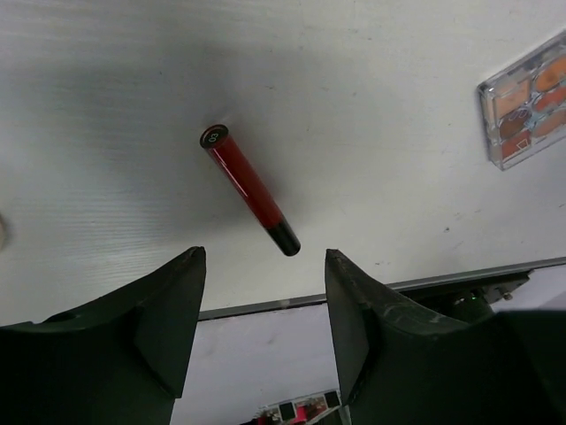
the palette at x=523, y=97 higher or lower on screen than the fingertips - higher
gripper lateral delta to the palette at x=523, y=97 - right by 13.0 cm
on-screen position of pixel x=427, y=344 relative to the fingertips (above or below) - below
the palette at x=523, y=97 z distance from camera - 17.4 cm
